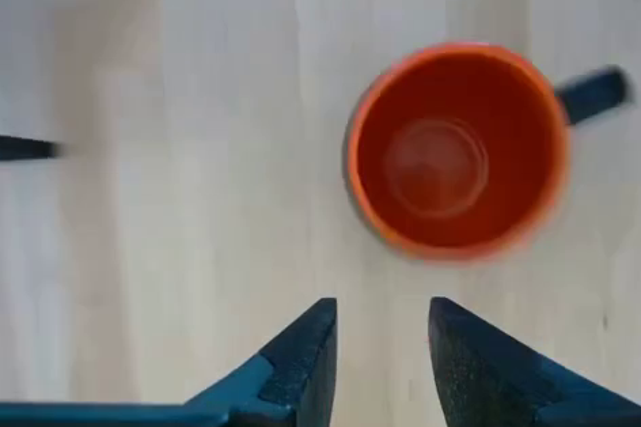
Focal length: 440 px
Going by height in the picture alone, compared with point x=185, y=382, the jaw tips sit higher.
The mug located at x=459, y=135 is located 8 in from the end effector's fingertips.
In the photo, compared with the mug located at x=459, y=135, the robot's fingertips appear lower.
